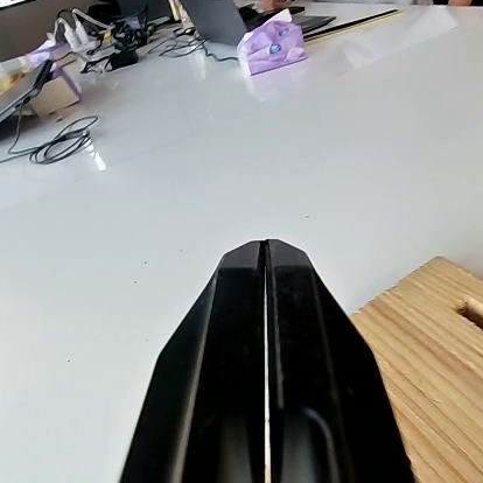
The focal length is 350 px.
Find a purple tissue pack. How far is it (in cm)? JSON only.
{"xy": [272, 40], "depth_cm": 65.0}
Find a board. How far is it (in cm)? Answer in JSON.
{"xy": [475, 389], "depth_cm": 15.9}
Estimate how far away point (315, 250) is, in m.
0.28
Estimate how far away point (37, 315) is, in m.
0.29
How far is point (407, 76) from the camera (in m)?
0.51
